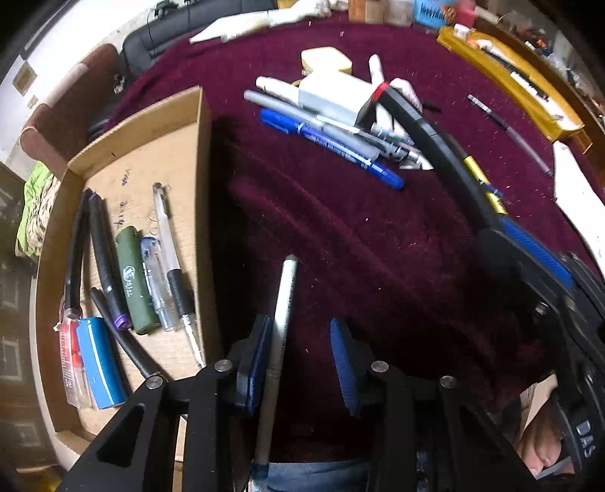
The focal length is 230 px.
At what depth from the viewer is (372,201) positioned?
0.481 feet

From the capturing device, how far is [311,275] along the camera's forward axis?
0.133 m

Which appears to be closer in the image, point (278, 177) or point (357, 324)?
point (357, 324)

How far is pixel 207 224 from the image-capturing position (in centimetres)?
13.1

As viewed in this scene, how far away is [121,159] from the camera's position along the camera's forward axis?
184mm

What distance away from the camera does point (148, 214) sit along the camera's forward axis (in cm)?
15.2

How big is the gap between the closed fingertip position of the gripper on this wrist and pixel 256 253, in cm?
4.7

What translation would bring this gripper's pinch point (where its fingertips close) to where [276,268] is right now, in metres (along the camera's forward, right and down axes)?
(0.005, -0.013, -0.030)

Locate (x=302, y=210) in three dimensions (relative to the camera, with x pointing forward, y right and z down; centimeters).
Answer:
(14.4, 0.2, -3.1)

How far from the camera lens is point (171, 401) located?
2.42 inches

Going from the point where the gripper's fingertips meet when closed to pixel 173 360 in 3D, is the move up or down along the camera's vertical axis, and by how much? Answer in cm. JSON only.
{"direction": "down", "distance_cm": 2.6}

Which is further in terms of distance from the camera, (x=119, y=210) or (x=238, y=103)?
(x=238, y=103)

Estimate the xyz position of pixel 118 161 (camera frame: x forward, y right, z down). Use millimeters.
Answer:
(184, -203, -112)

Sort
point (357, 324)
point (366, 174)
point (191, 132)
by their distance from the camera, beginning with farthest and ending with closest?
point (191, 132), point (366, 174), point (357, 324)

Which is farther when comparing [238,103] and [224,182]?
[238,103]

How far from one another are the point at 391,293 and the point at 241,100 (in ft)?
0.759

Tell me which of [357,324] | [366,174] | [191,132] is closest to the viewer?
[357,324]

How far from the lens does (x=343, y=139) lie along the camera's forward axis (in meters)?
0.153

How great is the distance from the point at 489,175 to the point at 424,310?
0.477 ft

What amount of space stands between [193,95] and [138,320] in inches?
7.58

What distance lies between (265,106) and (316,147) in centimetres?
7.1

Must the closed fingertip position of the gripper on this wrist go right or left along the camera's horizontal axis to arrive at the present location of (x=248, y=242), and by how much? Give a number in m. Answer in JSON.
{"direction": "left", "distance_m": 0.031}

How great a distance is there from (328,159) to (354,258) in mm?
79

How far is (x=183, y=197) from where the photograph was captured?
0.504ft

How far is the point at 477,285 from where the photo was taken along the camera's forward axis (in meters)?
0.122

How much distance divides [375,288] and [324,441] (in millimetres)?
94

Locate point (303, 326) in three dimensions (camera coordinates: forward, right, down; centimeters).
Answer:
(12.4, 0.2, 3.6)
